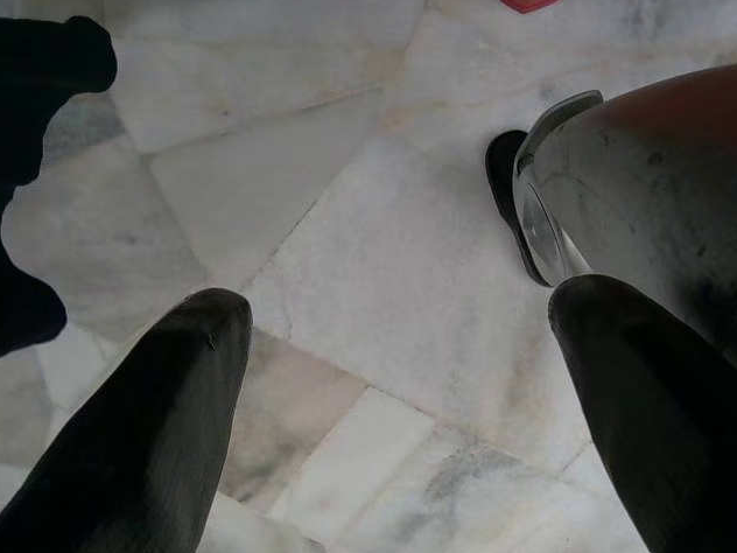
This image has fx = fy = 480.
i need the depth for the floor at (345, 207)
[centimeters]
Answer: around 61.2 cm
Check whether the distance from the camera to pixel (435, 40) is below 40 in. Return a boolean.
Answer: true
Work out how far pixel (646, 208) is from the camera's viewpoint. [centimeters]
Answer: around 11.8 cm
